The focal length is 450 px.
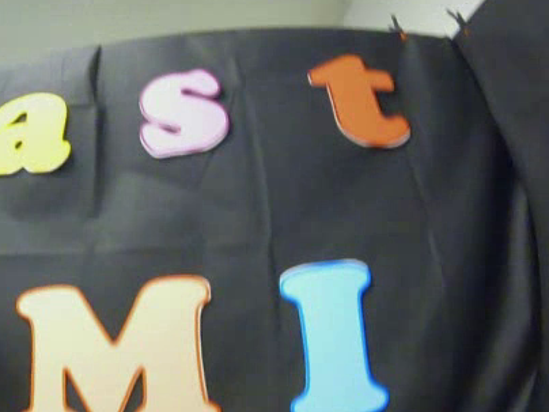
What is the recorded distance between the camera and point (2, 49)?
219.0 cm

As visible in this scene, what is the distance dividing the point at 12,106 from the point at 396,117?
0.912 meters

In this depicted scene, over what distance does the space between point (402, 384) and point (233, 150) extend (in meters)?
0.603

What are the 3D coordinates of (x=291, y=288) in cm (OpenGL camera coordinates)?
(3.3, -16.3, -75.9)

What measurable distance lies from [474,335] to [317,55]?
0.790m

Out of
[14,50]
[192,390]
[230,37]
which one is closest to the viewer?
[192,390]

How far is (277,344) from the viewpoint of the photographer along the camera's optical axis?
2.326 ft

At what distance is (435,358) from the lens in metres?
0.712

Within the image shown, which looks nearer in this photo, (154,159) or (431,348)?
(431,348)

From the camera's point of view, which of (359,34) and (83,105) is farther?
(359,34)

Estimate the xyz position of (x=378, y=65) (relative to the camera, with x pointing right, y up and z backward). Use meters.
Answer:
(0.284, 0.404, -1.041)

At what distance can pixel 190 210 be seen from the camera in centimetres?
82.1

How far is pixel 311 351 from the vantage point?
0.708 meters

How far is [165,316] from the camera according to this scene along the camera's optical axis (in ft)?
2.318

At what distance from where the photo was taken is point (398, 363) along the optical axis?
70.6 centimetres

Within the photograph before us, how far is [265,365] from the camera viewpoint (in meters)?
0.690

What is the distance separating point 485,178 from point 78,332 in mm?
899

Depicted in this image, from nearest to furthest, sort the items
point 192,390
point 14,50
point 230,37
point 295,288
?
1. point 192,390
2. point 295,288
3. point 230,37
4. point 14,50

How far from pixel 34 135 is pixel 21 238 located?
30.2 centimetres

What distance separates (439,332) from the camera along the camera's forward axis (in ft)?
2.406

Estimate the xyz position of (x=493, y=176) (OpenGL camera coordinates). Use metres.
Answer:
(0.495, 0.097, -0.882)

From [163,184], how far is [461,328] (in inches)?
25.92

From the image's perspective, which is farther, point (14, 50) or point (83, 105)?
point (14, 50)
